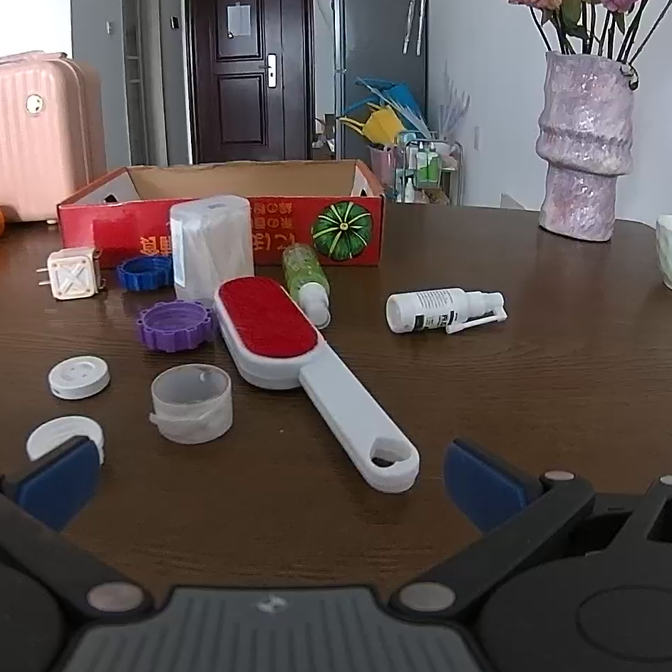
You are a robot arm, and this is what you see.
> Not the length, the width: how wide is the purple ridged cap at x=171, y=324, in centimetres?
~5.1 centimetres.
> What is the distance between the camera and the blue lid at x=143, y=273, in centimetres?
~44.5 centimetres.
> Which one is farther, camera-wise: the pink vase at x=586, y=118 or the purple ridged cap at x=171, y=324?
The pink vase.
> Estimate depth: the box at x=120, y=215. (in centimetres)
~49.0 centimetres.
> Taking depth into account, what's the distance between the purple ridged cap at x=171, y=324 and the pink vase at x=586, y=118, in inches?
~20.9 inches.
